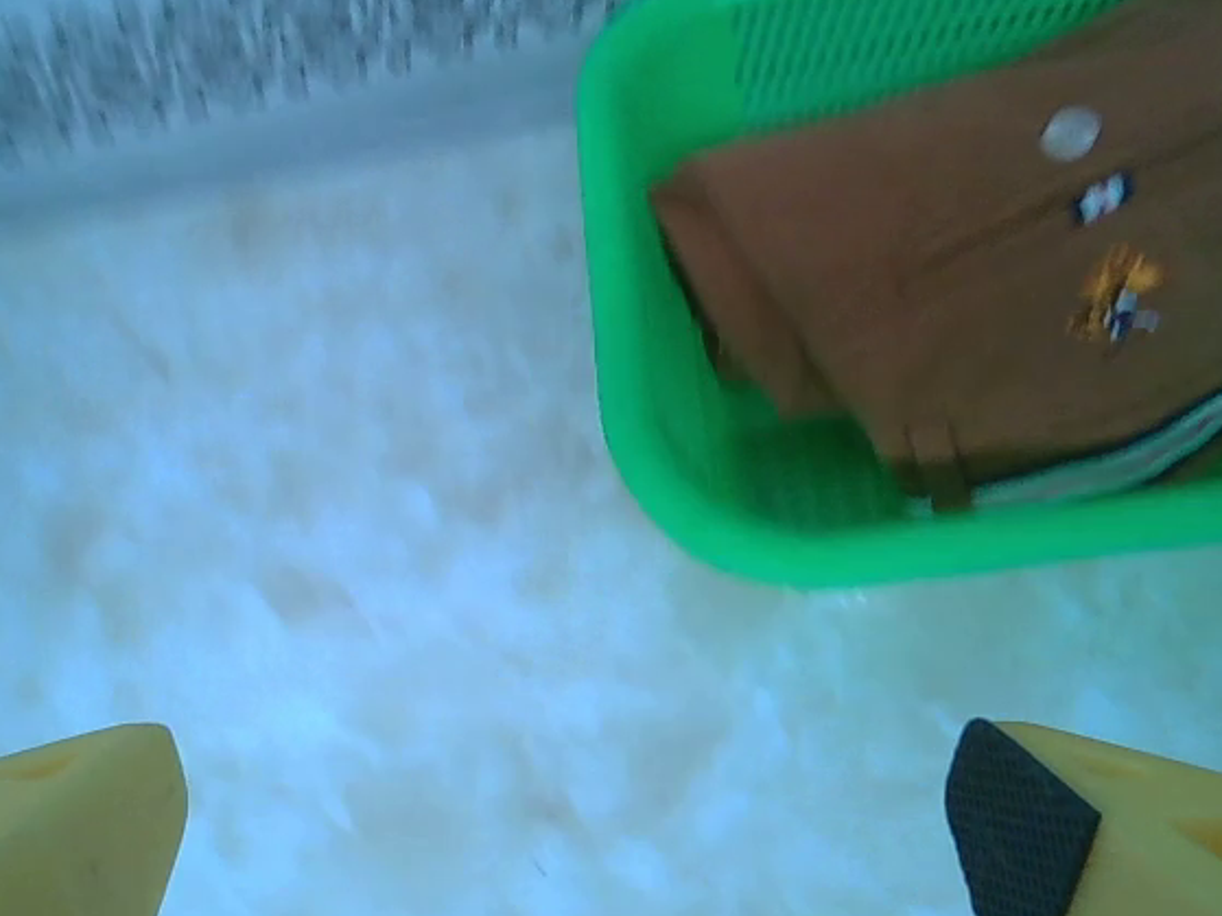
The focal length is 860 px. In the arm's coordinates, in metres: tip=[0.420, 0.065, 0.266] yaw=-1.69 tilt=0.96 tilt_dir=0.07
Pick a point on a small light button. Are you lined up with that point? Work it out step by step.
Small light button: pixel (1072, 132)
Spot straight below the gripper: (750, 855)
Gap right in the picture ≈ 0.127 m
Gap up in the picture ≈ 0.198 m
Picture right, in the arm's axes = (cos(yaw), sin(yaw)) = (cos(-1.69), sin(-1.69)) = (-0.119, -0.993)
Picture up, in the arm's axes = (-sin(yaw), cos(yaw)) = (0.993, -0.119)
Move = gap right × picture right + gap up × picture up = 0.127 × (-0.119, -0.993) + 0.198 × (0.993, -0.119) = (0.182, -0.150) m
Goal = tip + move = (0.420, 0.065) + (0.182, -0.150) = (0.602, -0.085) m
Distance to move = √(0.182² + (-0.150)²) = 0.236 m
Lined up (within 0.02 m)? 0.236 ≥ 0.02, so no
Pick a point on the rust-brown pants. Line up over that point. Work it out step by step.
Rust-brown pants: pixel (919, 280)
Spot straight below the gripper: (750, 855)
Gap right in the picture ≈ 0.076 m
Gap up in the picture ≈ 0.161 m
Picture right, in the arm's axes = (cos(yaw), sin(yaw)) = (cos(-1.69), sin(-1.69)) = (-0.119, -0.993)
Picture up, in the arm's axes = (-sin(yaw), cos(yaw)) = (0.993, -0.119)
Move = gap right × picture right + gap up × picture up = 0.076 × (-0.119, -0.993) + 0.161 × (0.993, -0.119) = (0.151, -0.095) m
Goal = tip + move = (0.420, 0.065) + (0.151, -0.095) = (0.571, -0.030) m
Distance to move = √(0.151² + (-0.095)²) = 0.178 m
Lined up already (within 0.02 m)? 0.178 ≥ 0.02, so no
